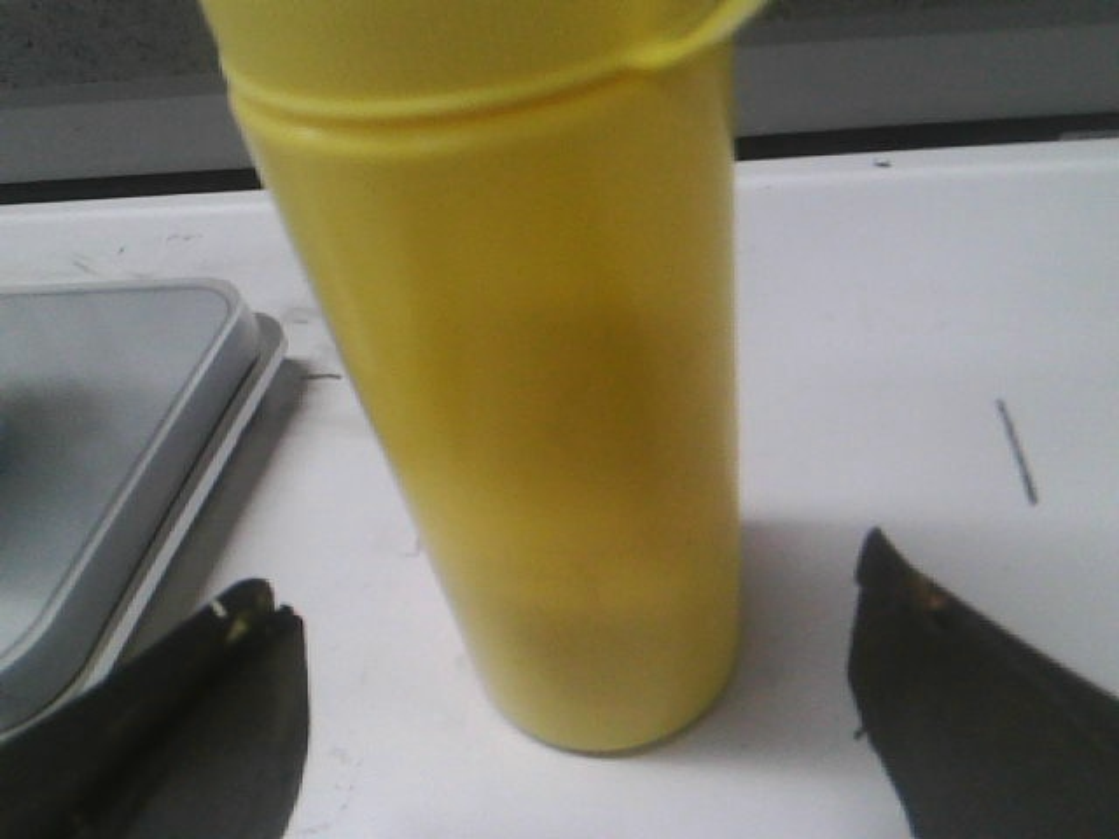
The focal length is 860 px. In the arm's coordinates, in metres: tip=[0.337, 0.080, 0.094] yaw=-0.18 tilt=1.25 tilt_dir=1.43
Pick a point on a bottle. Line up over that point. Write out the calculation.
Bottle: at (527, 387)
Where the gripper would land: below the image
Error right in the image ≈ -0.001 m
Error up in the image ≈ 0.017 m
Image right, in the arm's axes = (cos(yaw), sin(yaw)) = (cos(-0.18), sin(-0.18)) = (0.984, -0.179)
Image up, in the arm's axes = (-sin(yaw), cos(yaw)) = (0.179, 0.984)
Move = error right × image right + error up × image up = -0.001 × (0.984, -0.179) + 0.017 × (0.179, 0.984) = (0.002, 0.017) m
New position = tip + move = (0.337, 0.080) + (0.002, 0.017) = (0.339, 0.097) m
Distance to move = √(0.002² + 0.017²) = 0.017 m
Already lined up (within 0.02 m)? 0.017 < 0.02, so yes
